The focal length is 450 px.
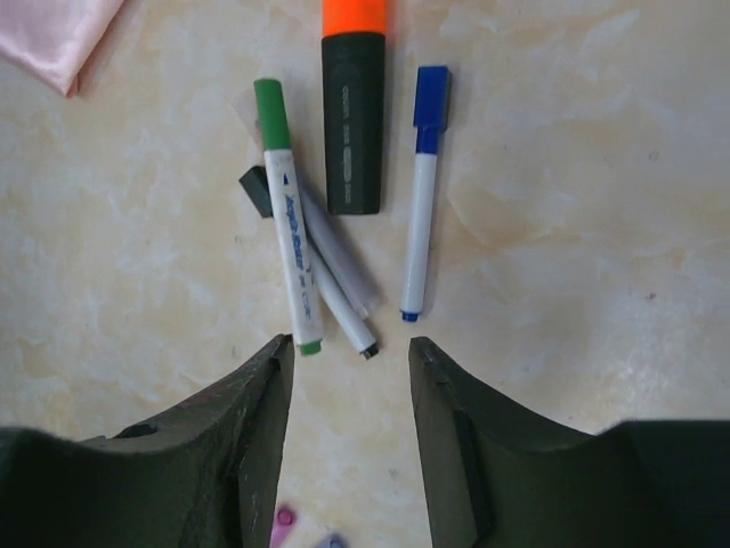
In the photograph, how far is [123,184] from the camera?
0.256m

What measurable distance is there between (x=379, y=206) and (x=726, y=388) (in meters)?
0.149

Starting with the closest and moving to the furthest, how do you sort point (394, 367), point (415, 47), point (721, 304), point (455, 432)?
1. point (455, 432)
2. point (721, 304)
3. point (415, 47)
4. point (394, 367)

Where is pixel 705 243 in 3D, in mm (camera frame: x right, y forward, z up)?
(121, 157, 12)

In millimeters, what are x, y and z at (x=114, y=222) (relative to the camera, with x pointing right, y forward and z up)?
(-148, 263, 33)

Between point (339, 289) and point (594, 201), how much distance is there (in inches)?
4.38

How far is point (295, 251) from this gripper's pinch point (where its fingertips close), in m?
0.063

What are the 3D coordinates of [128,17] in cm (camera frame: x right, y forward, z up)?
(-12.6, 23.6, 13.9)

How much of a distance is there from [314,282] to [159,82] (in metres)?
0.139

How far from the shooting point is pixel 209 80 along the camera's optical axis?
0.223m

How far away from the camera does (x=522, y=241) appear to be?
18.0 cm

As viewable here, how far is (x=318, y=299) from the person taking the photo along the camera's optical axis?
0.219 metres

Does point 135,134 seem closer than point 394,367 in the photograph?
No

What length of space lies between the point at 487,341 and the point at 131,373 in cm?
21.9

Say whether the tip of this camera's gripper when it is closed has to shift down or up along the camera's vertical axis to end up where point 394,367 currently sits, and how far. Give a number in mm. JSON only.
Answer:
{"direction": "down", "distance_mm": 22}

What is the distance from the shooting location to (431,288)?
197 millimetres

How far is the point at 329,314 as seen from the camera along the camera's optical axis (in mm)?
218

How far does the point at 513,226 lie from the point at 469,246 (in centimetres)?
1.9

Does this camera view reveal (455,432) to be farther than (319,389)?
No

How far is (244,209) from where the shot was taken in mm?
227

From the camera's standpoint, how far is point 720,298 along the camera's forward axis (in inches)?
6.22

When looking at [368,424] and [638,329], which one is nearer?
[638,329]

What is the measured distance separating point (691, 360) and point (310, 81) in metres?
0.193

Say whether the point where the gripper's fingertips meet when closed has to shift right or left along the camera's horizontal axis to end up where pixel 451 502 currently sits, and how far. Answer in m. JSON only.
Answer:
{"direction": "right", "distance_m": 0.020}

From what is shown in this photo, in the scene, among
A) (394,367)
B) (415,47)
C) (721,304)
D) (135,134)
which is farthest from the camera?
(135,134)

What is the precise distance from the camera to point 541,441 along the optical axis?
0.205 feet

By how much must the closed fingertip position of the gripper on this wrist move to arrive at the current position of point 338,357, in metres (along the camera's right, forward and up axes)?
(-0.009, 0.071, -0.019)
